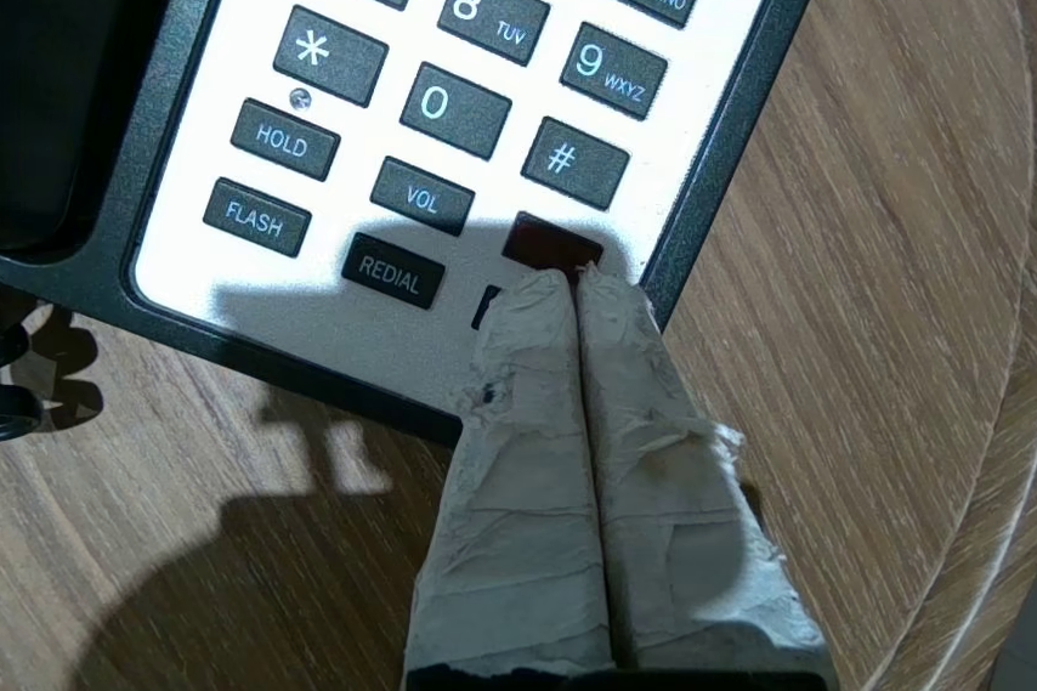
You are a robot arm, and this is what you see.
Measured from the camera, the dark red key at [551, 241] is 0.12m away.
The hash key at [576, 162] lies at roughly 0.12m from the camera.
